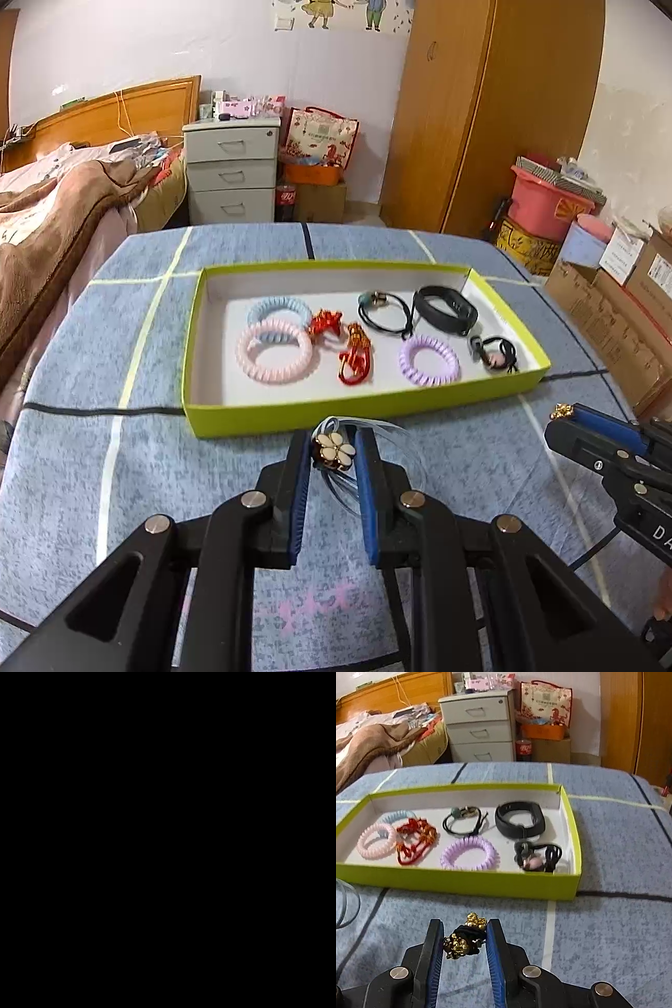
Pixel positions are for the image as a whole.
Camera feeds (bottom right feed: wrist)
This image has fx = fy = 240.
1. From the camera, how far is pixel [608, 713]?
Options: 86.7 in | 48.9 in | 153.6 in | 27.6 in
48.9 in
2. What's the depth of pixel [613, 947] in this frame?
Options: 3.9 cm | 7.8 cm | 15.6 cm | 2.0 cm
15.6 cm
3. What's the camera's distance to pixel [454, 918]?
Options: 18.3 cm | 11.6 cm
18.3 cm
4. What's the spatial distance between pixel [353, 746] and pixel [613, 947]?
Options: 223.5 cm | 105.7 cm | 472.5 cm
105.7 cm
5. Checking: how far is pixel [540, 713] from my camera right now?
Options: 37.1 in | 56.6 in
56.6 in
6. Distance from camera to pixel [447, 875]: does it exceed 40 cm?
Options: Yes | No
No
